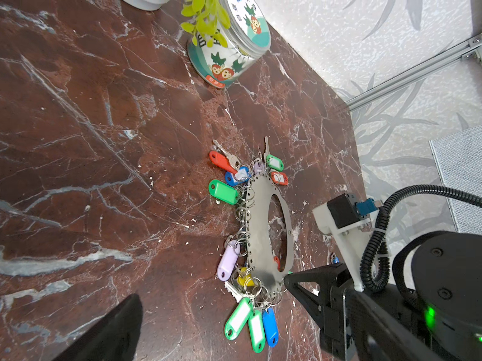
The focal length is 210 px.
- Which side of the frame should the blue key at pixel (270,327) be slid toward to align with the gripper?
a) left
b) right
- a) left
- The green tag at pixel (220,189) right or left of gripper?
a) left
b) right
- a) left
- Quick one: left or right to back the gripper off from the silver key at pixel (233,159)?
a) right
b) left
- a) right
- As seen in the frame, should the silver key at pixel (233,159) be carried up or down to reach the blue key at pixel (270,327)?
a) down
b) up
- a) down
